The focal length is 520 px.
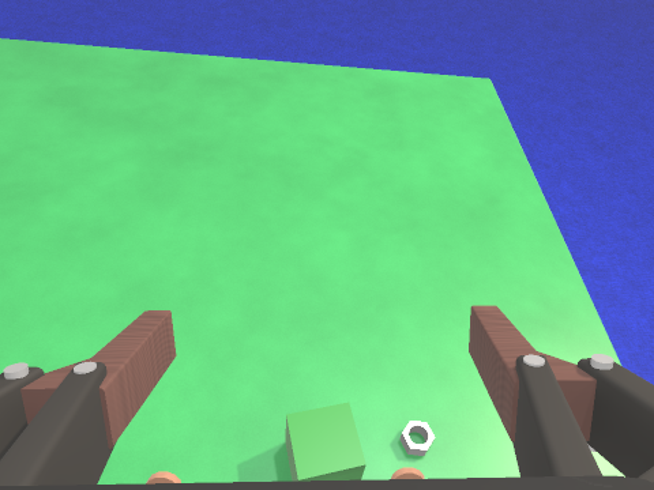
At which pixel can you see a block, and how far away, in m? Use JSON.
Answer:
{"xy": [324, 444], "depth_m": 0.203}

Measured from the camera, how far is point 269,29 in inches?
90.44

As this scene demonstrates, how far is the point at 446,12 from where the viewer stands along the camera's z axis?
2606 mm

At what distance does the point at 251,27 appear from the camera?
2.29 m

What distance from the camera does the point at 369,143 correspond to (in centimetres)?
39.1

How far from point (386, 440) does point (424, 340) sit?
2.32 inches

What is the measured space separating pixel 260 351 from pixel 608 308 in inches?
52.04

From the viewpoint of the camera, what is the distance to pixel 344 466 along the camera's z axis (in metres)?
0.20

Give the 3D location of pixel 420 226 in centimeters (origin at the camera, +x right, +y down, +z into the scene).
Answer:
(6.0, -1.2, 33.1)

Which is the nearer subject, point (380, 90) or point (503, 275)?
point (503, 275)

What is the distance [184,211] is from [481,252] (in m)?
0.19

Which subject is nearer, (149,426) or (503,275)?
(149,426)

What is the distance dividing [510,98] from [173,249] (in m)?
2.02

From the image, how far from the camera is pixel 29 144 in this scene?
0.36m

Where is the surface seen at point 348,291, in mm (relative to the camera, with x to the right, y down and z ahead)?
(12, 26, 290)

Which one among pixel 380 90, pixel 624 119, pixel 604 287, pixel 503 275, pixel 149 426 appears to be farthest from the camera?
pixel 624 119

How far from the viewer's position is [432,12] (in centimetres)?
259.0

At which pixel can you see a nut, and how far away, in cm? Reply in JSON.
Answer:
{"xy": [420, 429], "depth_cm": 23.2}

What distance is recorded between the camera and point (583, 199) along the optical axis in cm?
163.7
